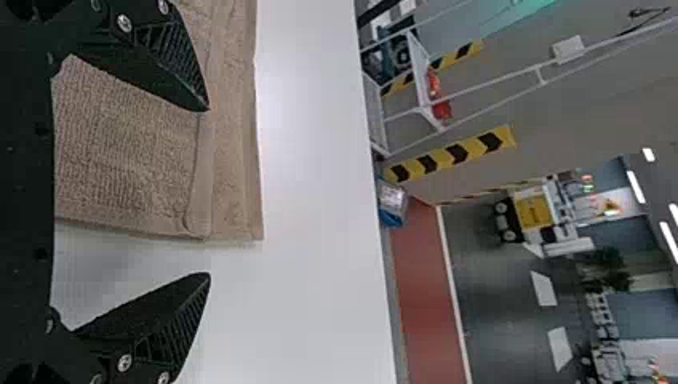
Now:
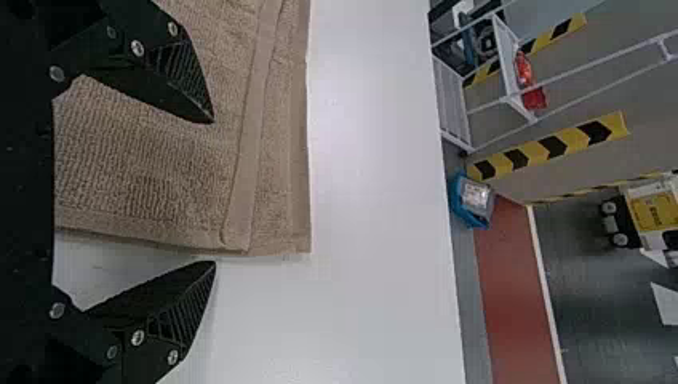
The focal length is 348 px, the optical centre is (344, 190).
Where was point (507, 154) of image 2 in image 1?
[419, 159]
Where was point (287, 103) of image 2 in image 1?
[238, 102]
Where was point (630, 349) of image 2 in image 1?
[516, 329]
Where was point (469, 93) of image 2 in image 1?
[386, 102]
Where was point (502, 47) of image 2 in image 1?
[416, 61]
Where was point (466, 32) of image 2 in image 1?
[383, 45]
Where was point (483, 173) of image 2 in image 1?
[399, 176]
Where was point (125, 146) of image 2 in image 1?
[88, 136]
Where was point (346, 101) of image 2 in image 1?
[289, 104]
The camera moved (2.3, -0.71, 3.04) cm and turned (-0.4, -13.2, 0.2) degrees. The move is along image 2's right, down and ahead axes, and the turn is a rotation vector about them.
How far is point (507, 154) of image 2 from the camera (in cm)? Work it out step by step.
Same point in image 1: (419, 159)
Lens distortion: small
Corrected for the turn = (419, 159) rotated by (0.4, 13.2, -0.2) degrees = (509, 153)
Parallax in x = 509 - 507 = 2 px, too small to triangulate
Estimated depth ≈ 194.3 cm
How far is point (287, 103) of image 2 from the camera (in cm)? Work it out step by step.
Same point in image 1: (238, 102)
Lens distortion: small
Corrected for the turn = (238, 102) rotated by (0.4, 13.2, -0.2) degrees = (321, 103)
Parallax in x = 321 - 287 = 34 px
Pixels from centre = 321 - 344 = -23 px
Depth = (focal length × move right - pixels from centre × move ahead) / parallax = (348 × 2.3 - (-23) × 3.04) / 34 = (800.4 - (-69.92)) / 34 = 870.32 / 34 = 25.6 cm
